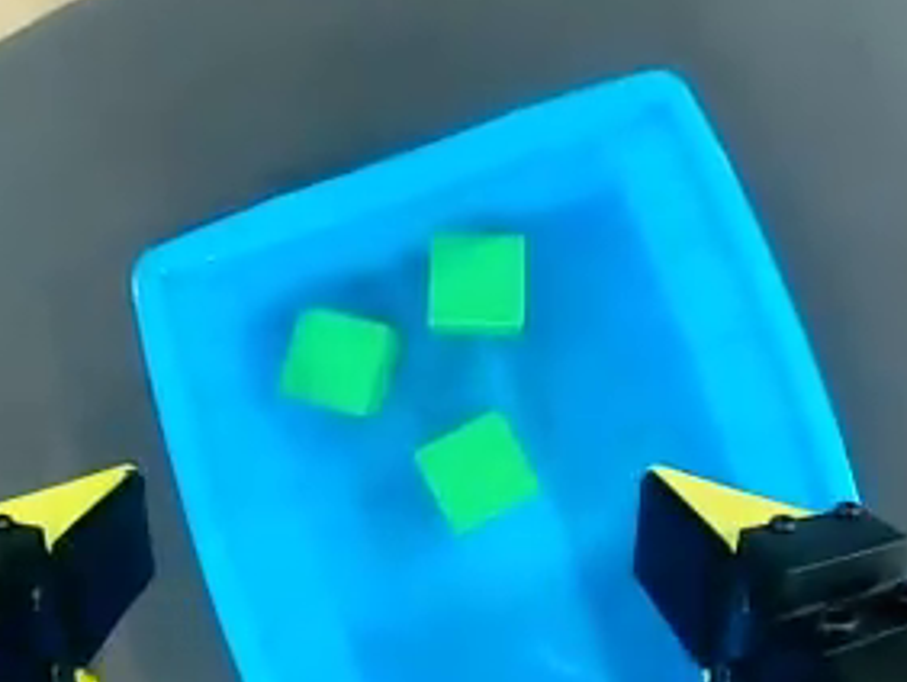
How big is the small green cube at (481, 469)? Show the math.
Physical size ≈ 3.0 cm
Endpoints: (432, 494), (522, 449)
Size in pixels = sqrt((522 - 432)^2 + (494 - 449)^2) = 101 px
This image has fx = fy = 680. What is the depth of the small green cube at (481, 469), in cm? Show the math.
Distance = focal length * physical size / size in pixels = 680 * 3.0 / 101 = 20.2 cm
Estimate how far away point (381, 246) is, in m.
0.211
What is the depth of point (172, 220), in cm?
26.6
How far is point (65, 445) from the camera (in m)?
0.246
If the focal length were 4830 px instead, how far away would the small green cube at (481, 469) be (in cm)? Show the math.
Distance = focal length * physical size / size in pixels = 4830 * 3.0 / 101 = 143.5 cm
